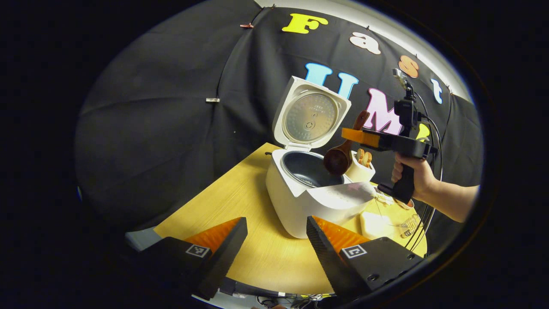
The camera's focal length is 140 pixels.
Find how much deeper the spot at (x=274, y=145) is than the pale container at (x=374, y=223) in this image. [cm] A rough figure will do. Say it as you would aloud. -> Forty-nine centimetres
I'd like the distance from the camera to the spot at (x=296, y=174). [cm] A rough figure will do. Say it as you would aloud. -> Fifty-one centimetres
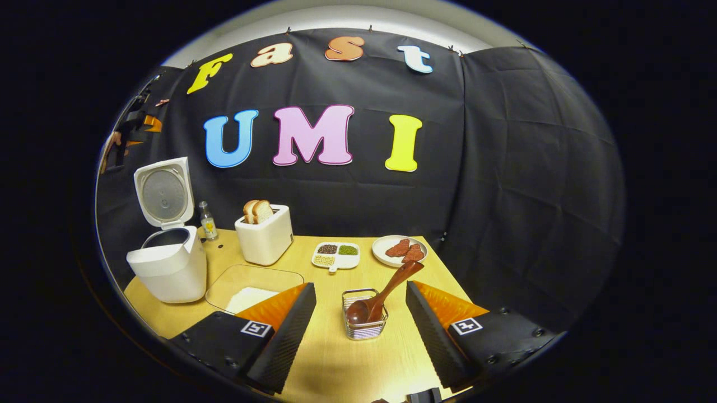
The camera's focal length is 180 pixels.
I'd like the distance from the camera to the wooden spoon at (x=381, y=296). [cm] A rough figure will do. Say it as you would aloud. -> Twenty-six centimetres
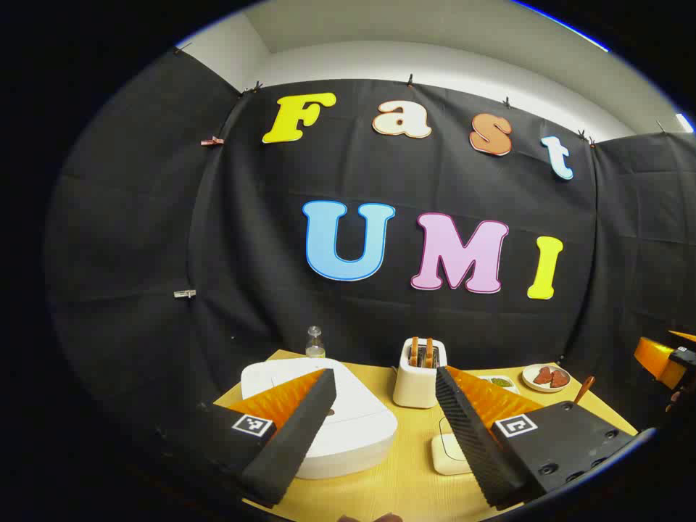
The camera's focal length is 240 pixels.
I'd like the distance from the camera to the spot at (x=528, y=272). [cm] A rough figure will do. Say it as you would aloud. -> Sixty-six centimetres
